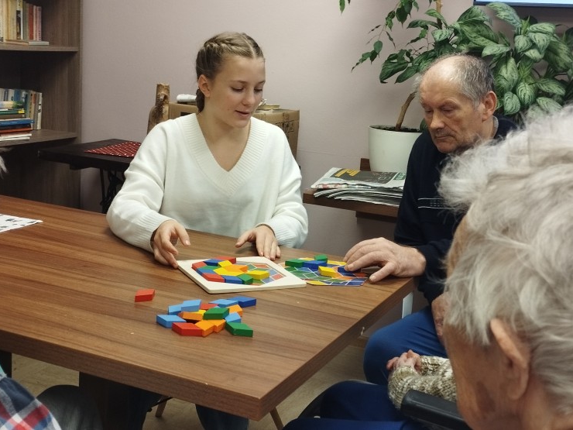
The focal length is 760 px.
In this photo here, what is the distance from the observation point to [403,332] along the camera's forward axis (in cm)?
230

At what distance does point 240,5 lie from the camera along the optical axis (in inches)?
146

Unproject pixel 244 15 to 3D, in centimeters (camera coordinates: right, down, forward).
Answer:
(-21, -98, 371)

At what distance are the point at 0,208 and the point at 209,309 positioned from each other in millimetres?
1045

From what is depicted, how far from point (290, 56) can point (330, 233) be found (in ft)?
2.86

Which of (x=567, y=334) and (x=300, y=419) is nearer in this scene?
(x=567, y=334)

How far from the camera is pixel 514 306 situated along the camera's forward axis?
70 cm

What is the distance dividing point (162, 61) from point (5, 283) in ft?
8.38

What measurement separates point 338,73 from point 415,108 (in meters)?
0.42

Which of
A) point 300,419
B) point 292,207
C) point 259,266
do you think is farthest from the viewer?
point 292,207

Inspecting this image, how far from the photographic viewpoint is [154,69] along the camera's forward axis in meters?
3.98

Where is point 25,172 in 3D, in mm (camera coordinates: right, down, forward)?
(-1434, -234, 4163)

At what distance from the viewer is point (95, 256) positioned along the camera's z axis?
182 cm

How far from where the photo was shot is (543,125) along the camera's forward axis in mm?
819

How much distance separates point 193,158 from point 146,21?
1.94 m

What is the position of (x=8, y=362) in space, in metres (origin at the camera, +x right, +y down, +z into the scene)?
(-0.77, 0.41, 2.10)

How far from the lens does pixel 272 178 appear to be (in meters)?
2.34

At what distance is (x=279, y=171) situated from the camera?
2.36 metres

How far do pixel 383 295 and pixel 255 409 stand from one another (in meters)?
0.62

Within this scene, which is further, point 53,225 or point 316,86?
point 316,86

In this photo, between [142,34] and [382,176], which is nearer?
[382,176]

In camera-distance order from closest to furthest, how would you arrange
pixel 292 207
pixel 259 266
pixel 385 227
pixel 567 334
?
pixel 567 334 < pixel 259 266 < pixel 292 207 < pixel 385 227

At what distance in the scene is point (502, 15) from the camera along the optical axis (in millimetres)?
2910
